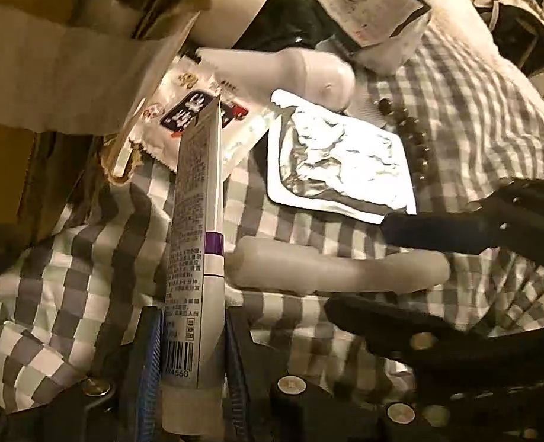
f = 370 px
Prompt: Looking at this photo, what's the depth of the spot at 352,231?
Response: Roughly 7.5 inches from the viewpoint.

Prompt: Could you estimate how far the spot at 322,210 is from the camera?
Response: I'd estimate 7.4 inches.

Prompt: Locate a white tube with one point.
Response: 197,246

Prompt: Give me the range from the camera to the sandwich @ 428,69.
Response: This image doesn't seem to have a sandwich in it.

